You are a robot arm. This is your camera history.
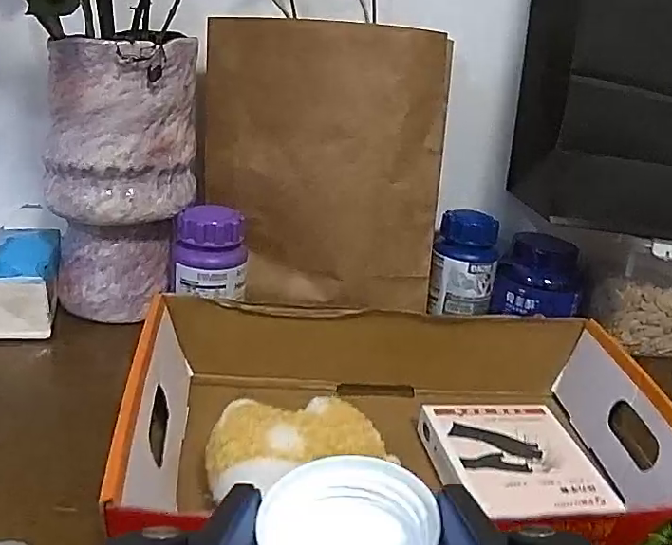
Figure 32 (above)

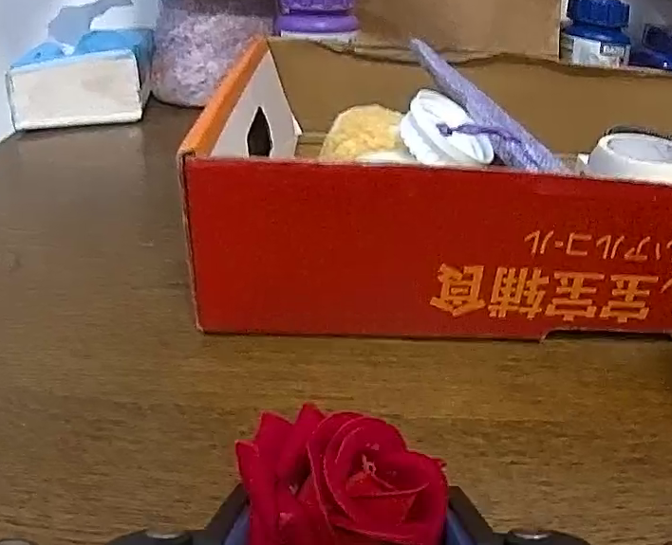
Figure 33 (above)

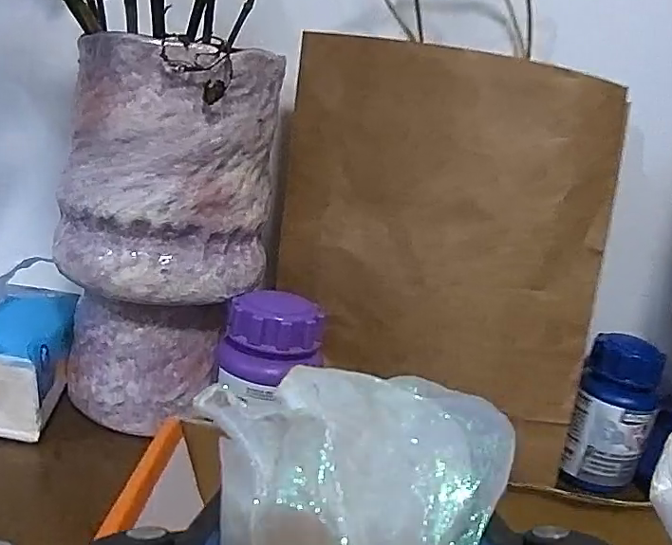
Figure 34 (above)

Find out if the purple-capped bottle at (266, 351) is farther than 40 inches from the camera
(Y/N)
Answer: N
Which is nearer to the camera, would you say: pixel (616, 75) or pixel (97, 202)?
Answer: Closer: pixel (97, 202)
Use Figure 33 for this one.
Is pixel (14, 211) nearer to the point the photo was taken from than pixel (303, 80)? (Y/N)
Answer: Y
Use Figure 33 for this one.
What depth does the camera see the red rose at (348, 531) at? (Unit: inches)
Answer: The depth is 4.6 inches.
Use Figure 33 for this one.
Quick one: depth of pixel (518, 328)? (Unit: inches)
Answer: Estimated at 10.1 inches.
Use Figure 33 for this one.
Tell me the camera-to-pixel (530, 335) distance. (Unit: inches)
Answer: Maybe 10.1 inches.
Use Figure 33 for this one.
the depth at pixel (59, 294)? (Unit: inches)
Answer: That's 11.4 inches.
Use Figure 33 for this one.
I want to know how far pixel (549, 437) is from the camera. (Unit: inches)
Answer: 8.4 inches from the camera.
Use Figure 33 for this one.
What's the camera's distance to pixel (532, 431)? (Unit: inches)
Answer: Close to 8.5 inches.
